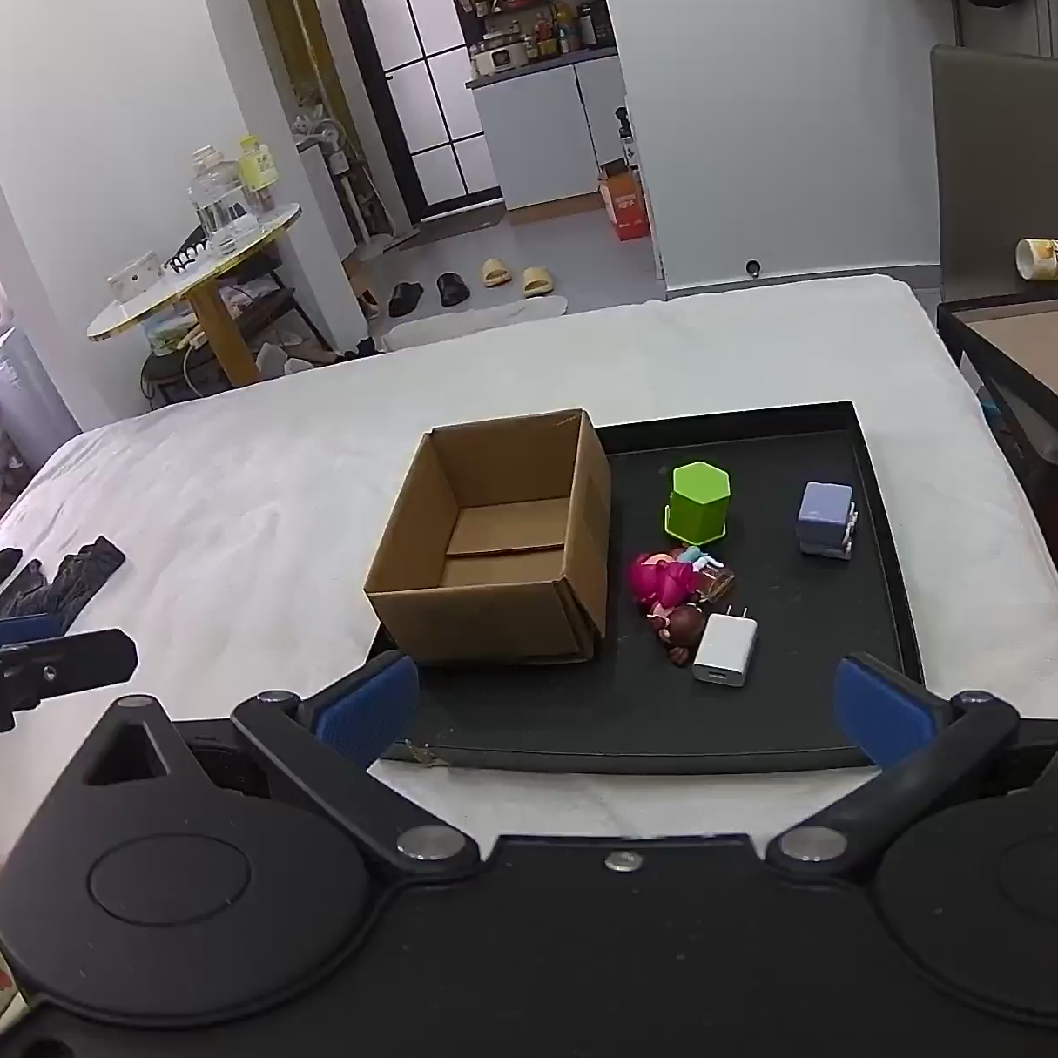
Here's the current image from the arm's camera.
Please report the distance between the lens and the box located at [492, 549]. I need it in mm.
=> 570 mm
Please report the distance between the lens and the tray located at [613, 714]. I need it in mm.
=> 444 mm
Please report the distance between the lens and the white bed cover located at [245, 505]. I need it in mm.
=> 763 mm
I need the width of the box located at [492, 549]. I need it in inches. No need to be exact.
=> 7 in
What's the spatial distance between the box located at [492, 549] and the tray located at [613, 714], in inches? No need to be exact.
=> 8 in
